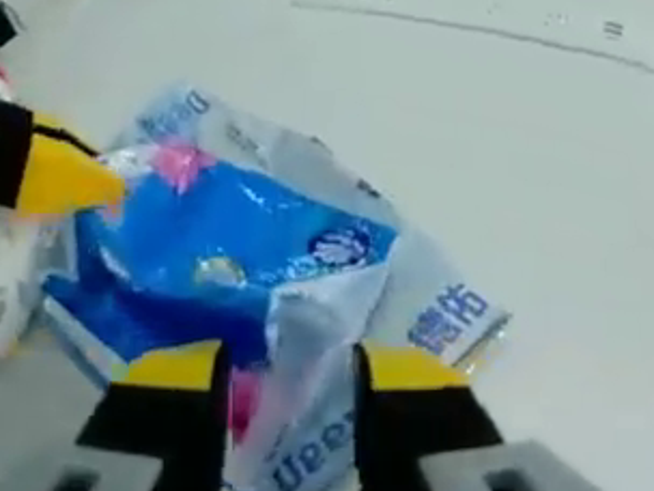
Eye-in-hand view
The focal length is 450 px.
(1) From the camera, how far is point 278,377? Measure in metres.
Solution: around 0.130 m
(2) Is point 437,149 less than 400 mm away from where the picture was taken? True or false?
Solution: true
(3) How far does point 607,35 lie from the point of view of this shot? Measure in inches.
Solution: around 9.4 in
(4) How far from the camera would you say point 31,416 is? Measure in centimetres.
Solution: around 16.5 cm
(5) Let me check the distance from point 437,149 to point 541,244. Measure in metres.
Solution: around 0.072 m
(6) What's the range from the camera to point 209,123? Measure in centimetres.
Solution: around 23.1 cm
